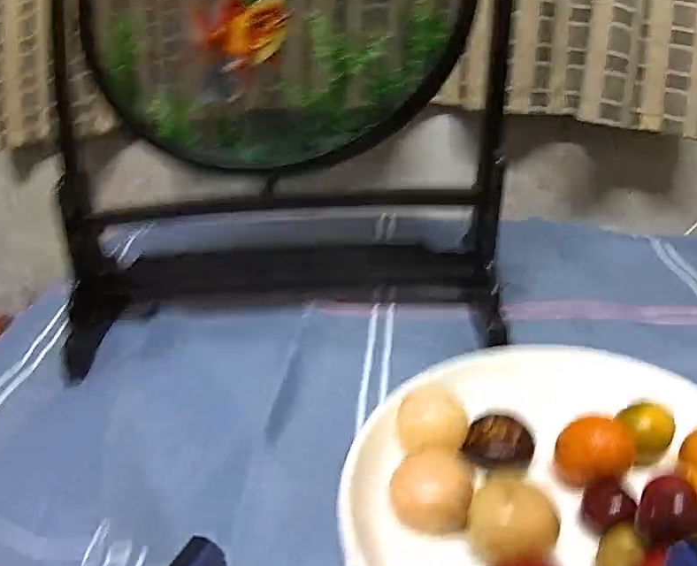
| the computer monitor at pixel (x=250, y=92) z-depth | computer monitor not found |
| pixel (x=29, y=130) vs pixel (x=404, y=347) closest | pixel (x=404, y=347) |
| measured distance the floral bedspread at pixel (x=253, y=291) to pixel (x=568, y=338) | not in the image |
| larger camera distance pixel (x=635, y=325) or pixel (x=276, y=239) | pixel (x=276, y=239) |
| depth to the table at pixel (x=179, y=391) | 0.37 m |
